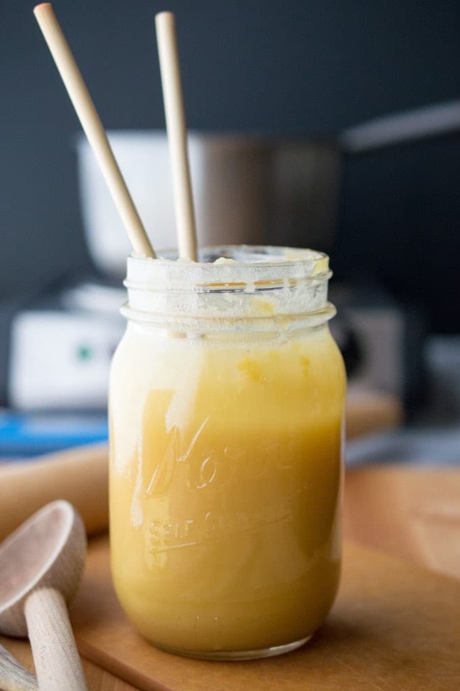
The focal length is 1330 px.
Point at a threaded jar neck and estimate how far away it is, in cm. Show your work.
Pixel: (230, 289)
Edge pixels: (128, 293), (327, 287)
Size in pixels = √((327 − 128)² + (293 − 287)²) = 199 px
Physical size ≈ 6.7 cm
Depth = focal length × physical size ÷ size in pixels = 1330 × 6.7 ÷ 199 = 44.8 cm
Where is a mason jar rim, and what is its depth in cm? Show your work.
Pixel: (228, 269)
Edge pixels: (126, 274), (327, 263)
Size in pixels = √((327 − 126)² + (274 − 263)²) = 201 px
Physical size ≈ 6.8 cm
Depth = focal length × physical size ÷ size in pixels = 1330 × 6.8 ÷ 201 = 45.0 cm
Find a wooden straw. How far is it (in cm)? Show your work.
Pixel: (175, 134)
Edge pixels: (163, 11), (190, 258)
Size in pixels = √((190 − 163)² + (258 − 11)²) = 248 px
Physical size ≈ 8.7 cm
Depth = focal length × physical size ÷ size in pixels = 1330 × 8.7 ÷ 248 = 46.7 cm
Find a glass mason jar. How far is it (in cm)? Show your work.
Pixel: (228, 451)
Edge pixels: (223, 658), (234, 246)
Size in pixels = √((234 − 223)² + (658 − 246)²) = 412 px
Physical size ≈ 14.0 cm
Depth = focal length × physical size ÷ size in pixels = 1330 × 14.0 ÷ 412 = 45.2 cm
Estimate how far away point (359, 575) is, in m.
0.531
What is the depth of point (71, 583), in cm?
48.3
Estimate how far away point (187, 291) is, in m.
0.445
